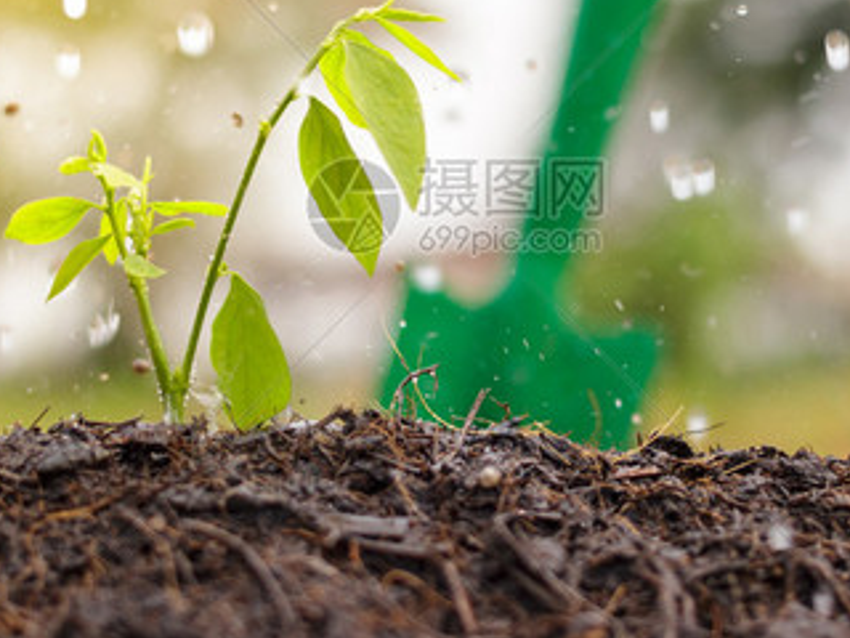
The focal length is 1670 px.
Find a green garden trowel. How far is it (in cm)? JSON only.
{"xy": [561, 203], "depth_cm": 65.8}
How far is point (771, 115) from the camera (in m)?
0.716
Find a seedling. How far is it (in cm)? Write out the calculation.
Location: (325, 179)
Edge pixels: (139, 317), (436, 19)
Span in pixels = √((436 - 139)² + (317 - 19)²) = 421 px
Actual span ≈ 12.9 cm
Depth = focal length · actual span / span in pixels = 1670 · 12.9 / 421 = 51.2 cm
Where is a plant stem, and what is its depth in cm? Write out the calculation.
Location: (237, 206)
Edge pixels: (181, 392), (341, 22)
Span in pixels = √((341 - 181)² + (392 - 22)²) = 403 px
Actual span ≈ 12.2 cm
Depth = focal length · actual span / span in pixels = 1670 · 12.2 / 403 = 50.6 cm
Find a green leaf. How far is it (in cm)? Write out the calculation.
Location: (338, 184)
Edge pixels: (309, 99), (375, 269)
Span in pixels = √((375 - 309)² + (269 - 99)²) = 182 px
Actual span ≈ 5.6 cm
Depth = focal length · actual span / span in pixels = 1670 · 5.6 / 182 = 51.4 cm
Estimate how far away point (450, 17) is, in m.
0.642
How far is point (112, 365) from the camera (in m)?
0.623
